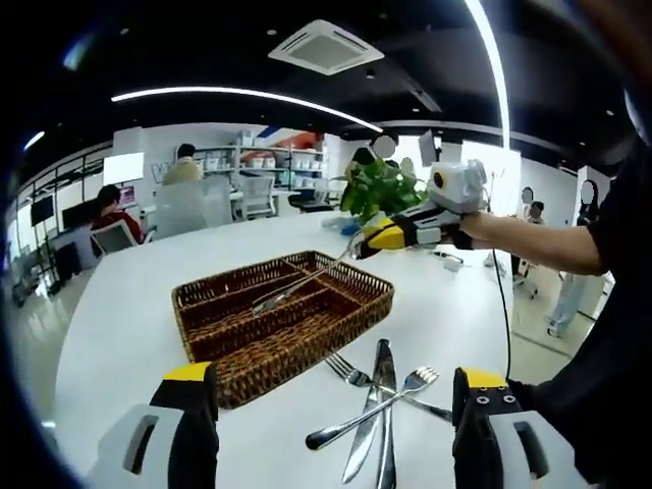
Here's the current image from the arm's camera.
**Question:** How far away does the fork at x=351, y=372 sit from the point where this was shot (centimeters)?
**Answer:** 26.1 cm

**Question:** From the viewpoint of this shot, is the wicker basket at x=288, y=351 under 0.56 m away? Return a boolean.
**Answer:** True

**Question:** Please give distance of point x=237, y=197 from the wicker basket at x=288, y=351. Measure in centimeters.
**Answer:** 292.9 cm

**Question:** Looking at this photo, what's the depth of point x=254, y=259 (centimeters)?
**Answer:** 59.1 cm

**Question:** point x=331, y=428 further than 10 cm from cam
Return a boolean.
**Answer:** True

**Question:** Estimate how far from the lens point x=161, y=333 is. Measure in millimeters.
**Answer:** 265 mm

